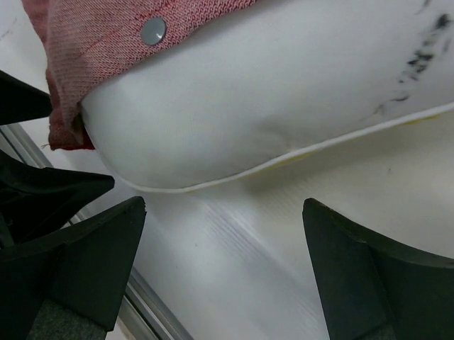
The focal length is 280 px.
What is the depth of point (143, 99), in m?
0.13
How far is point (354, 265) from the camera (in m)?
0.09
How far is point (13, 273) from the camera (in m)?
0.06
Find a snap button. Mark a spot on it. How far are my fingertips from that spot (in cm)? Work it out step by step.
Where the fingertips would meet: pixel (220, 206), depth: about 14.9 cm
Snap button: pixel (153, 30), depth: about 12.0 cm
Forward = object depth - fingertip depth = 12.0 - 14.9 = -2.9 cm
Right of the fingertips: about -2.8 cm
Down from the fingertips: about -8.0 cm
Total distance = sqrt(forward^2 + right^2 + down^2) = sqrt((-2.9)^2 + (-2.8)^2 + (-8.0)^2) = 9.0 cm
